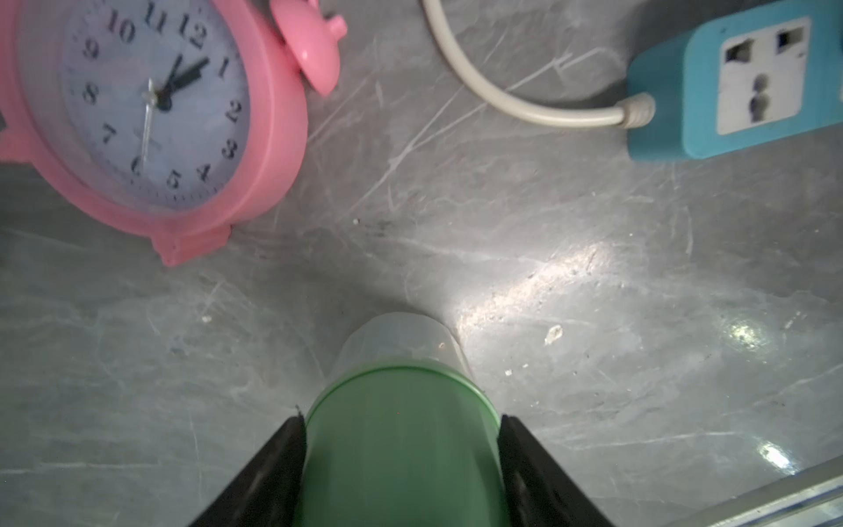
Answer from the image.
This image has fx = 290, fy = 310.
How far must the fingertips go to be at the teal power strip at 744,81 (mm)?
190
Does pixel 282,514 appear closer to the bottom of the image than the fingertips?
yes
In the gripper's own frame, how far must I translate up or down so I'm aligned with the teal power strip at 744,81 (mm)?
up 97
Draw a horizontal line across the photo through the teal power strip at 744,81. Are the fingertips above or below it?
below
